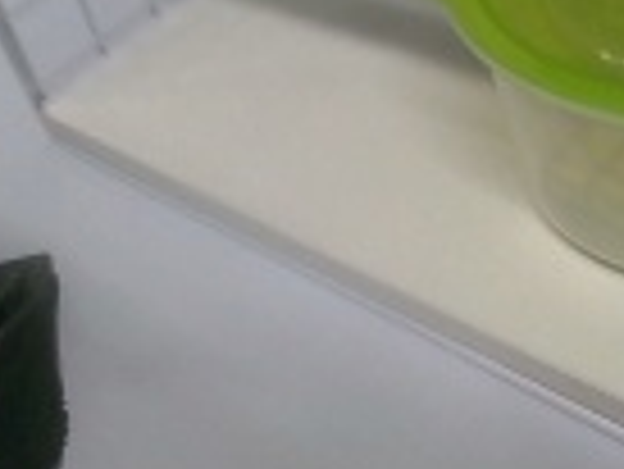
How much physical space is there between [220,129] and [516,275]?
4.05 inches

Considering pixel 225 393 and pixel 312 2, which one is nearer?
pixel 225 393

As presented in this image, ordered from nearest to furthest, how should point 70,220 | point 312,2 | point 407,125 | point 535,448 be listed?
point 535,448, point 407,125, point 70,220, point 312,2

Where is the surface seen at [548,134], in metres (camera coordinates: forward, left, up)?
(0.201, -0.048, 0.020)

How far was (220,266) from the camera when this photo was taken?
0.890ft

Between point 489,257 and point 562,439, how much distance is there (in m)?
0.047

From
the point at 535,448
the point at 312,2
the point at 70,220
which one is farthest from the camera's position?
the point at 312,2

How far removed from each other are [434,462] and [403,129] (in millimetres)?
99

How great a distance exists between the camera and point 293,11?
0.327 meters

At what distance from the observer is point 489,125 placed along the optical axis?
0.270 meters

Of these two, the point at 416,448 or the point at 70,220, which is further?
the point at 70,220

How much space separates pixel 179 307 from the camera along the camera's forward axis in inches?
10.39

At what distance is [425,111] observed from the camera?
0.279 metres

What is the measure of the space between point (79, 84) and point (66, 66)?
0.012 metres

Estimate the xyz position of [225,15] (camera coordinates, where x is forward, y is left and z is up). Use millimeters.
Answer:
(333, 29, 72)

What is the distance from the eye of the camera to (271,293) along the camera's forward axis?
10.30 inches

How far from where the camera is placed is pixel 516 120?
0.215 m

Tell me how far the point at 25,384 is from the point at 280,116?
0.692 feet

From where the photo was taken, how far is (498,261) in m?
0.236

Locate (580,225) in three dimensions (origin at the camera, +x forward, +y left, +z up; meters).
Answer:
(0.221, -0.060, 0.002)

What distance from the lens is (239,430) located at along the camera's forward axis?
9.14 inches
